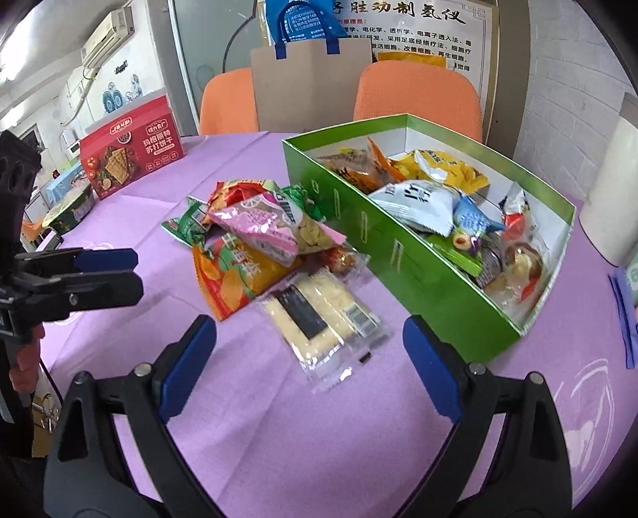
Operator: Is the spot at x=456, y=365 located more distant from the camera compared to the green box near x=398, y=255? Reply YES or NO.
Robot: NO
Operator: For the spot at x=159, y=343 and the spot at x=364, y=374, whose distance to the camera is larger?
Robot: spot at x=159, y=343
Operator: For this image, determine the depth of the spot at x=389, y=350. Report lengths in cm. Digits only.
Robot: 15.2
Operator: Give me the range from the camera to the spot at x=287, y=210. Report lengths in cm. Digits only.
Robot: 18.1
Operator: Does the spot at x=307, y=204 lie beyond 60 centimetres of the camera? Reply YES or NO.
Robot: NO
